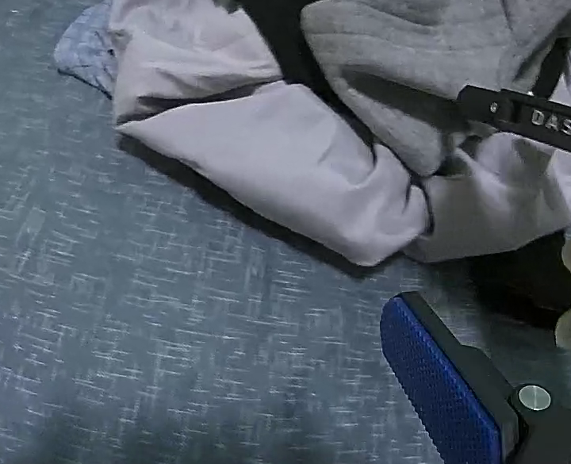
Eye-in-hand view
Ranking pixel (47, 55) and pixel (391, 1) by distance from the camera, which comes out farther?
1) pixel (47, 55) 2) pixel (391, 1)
1
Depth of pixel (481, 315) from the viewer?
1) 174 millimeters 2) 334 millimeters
2
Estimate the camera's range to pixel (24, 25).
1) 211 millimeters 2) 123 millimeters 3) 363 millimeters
3
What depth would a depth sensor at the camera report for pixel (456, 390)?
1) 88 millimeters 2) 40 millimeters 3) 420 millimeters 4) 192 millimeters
1
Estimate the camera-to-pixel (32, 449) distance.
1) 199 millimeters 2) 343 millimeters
1
